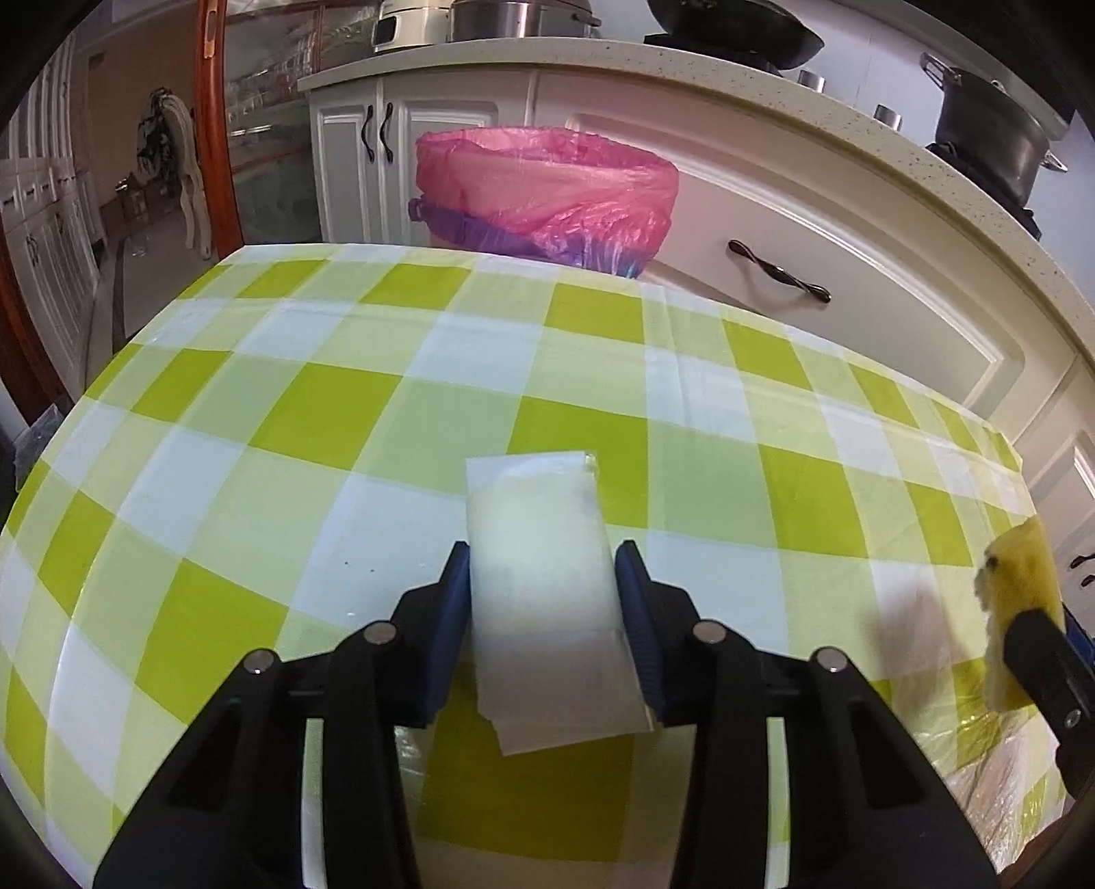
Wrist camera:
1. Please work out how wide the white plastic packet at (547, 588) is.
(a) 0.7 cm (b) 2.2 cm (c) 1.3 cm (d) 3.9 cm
d
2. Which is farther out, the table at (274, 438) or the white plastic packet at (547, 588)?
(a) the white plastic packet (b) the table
b
